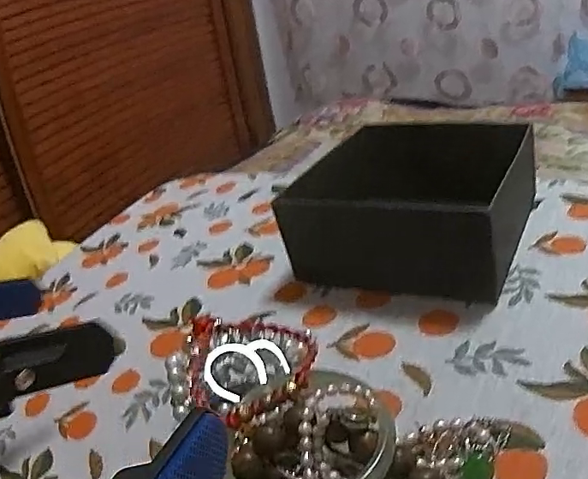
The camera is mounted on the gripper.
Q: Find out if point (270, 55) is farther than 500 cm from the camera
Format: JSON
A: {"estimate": false}
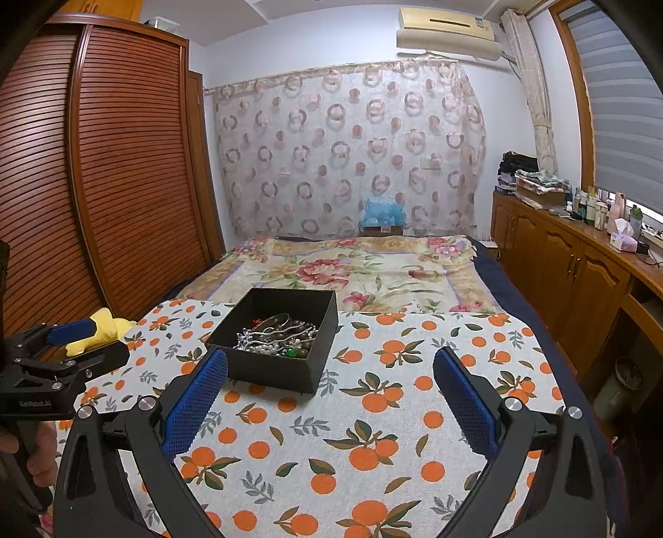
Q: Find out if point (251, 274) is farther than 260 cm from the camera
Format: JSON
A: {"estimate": false}
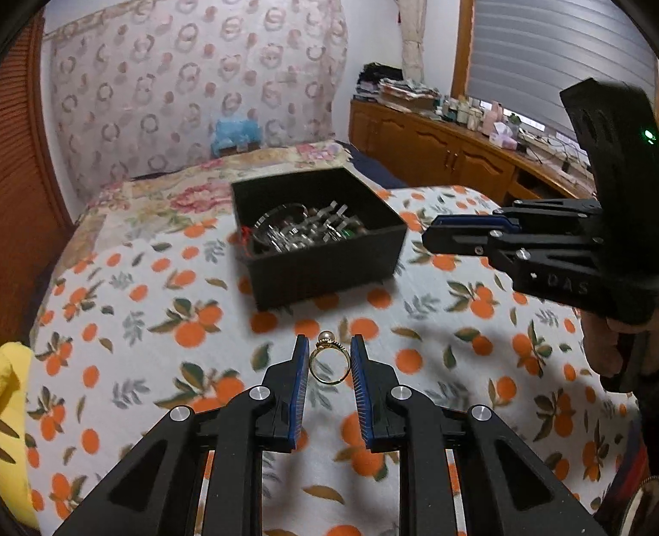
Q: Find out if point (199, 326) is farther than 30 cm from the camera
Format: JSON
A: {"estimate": false}
